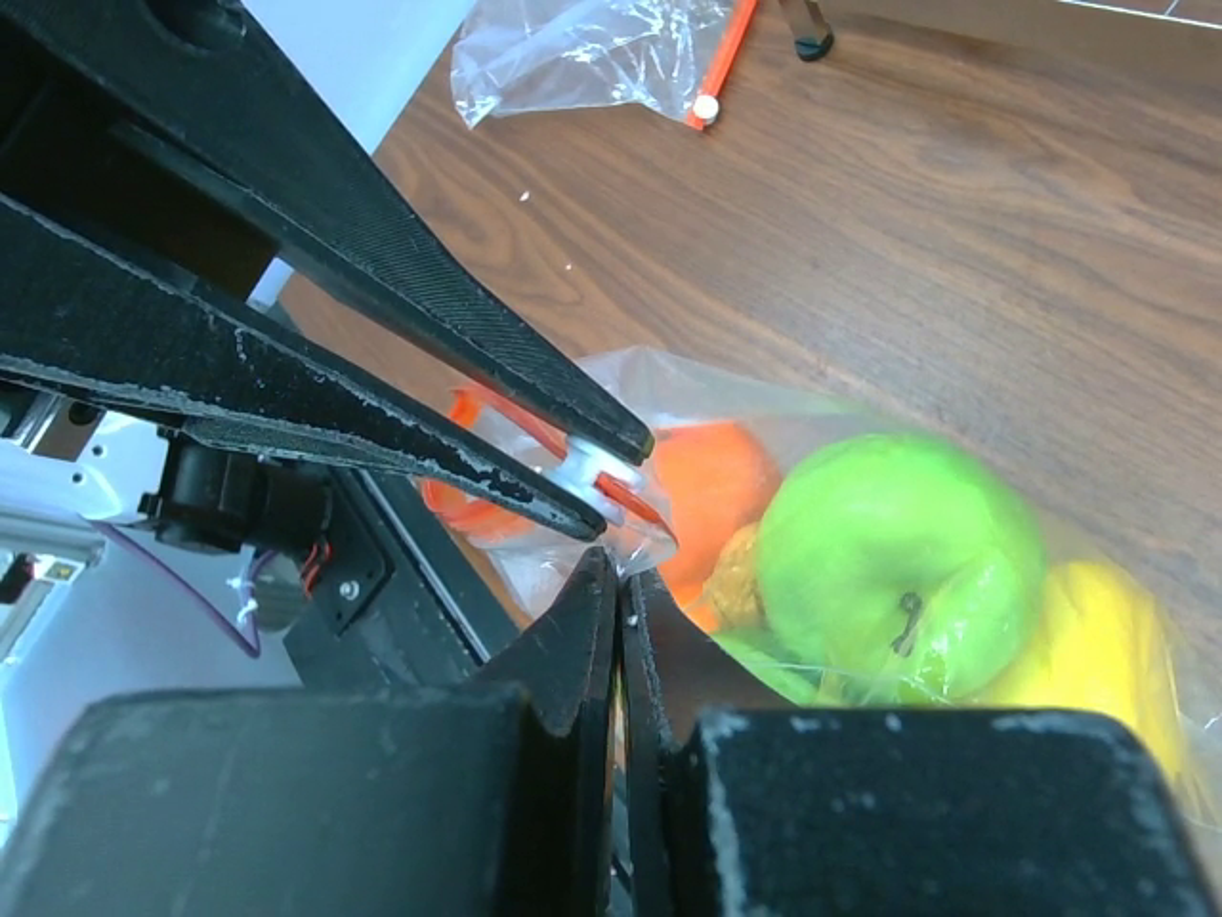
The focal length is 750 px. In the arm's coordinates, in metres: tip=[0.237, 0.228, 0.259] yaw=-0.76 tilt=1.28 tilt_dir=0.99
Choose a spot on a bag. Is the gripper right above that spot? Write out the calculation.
Bag: pixel (846, 553)
Where the gripper would land: (619, 560)
Gap right in the picture ≈ 0.026 m
Gap up in the picture ≈ 0.013 m
Picture right, in the arm's axes = (cos(yaw), sin(yaw)) = (cos(-0.76), sin(-0.76)) = (0.725, -0.689)
Picture up, in the arm's axes = (-sin(yaw), cos(yaw)) = (0.689, 0.725)
Move = gap right · picture right + gap up · picture up = 0.026 · (0.725, -0.689) + 0.013 · (0.689, 0.725) = (0.028, -0.008) m
New position = tip + move = (0.237, 0.228) + (0.028, -0.008) = (0.265, 0.220) m
Length of the move = √(0.028² + (-0.008)²) = 0.029 m
Lined up (within 0.02 m)? 0.029 ≥ 0.02, so no
